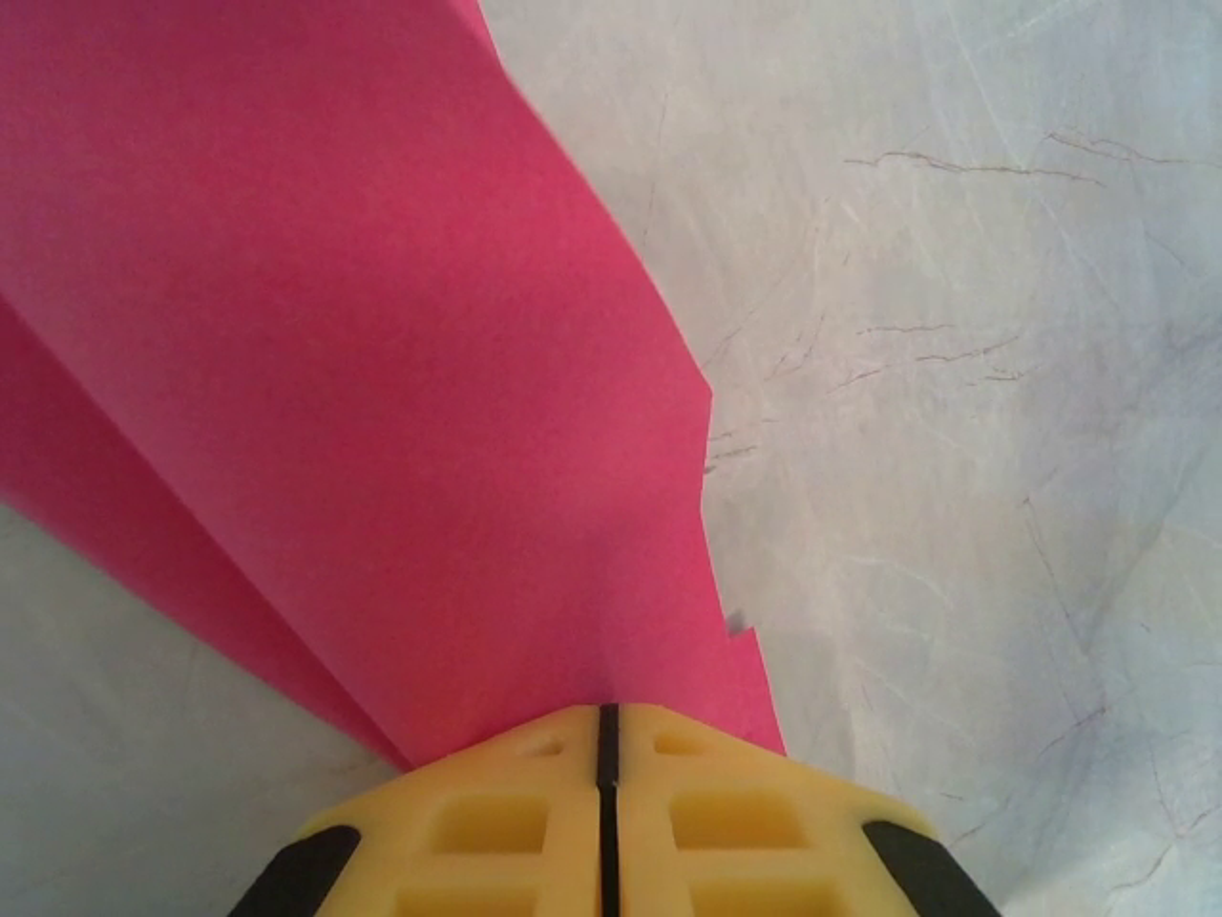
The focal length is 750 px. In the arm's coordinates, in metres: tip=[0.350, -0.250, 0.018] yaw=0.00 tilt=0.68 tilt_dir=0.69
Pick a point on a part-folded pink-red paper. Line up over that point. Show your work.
Part-folded pink-red paper: pixel (354, 386)
Spot straight below the gripper: (603, 742)
Error right in the image ≈ -0.030 m
Error up in the image ≈ 0.043 m
Image right, in the arm's axes = (cos(yaw), sin(yaw)) = (cos(0.00), sin(0.00)) = (1.000, 0.000)
Image up, in the arm's axes = (-sin(yaw), cos(yaw)) = (0.000, 1.000)
Move = error right × image right + error up × image up = -0.030 × (1.000, 0.000) + 0.043 × (0.000, 1.000) = (-0.030, 0.043) m
New position = tip + move = (0.350, -0.250) + (-0.030, 0.043) = (0.320, -0.207) m
Distance to move = √((-0.030)² + 0.043²) = 0.052 m
Lined up to begin with (within 0.02 m)? 0.052 ≥ 0.02, so no
